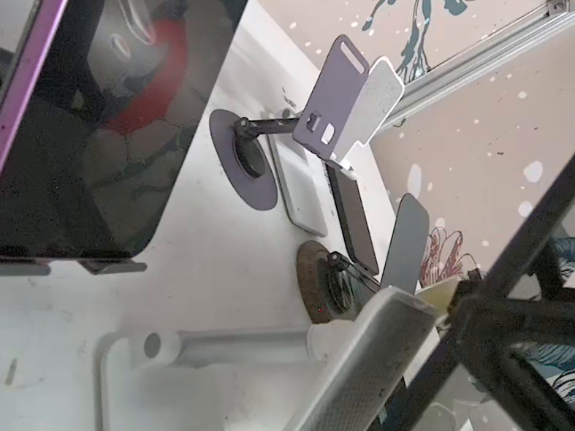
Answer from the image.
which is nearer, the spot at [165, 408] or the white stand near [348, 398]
The white stand near [348, 398].
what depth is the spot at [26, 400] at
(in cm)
Approx. 17.2 cm.
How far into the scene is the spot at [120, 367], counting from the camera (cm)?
Approx. 21.0 cm.
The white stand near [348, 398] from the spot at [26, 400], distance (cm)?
Approx. 10.6 cm.
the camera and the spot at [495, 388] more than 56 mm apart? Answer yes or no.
Yes.
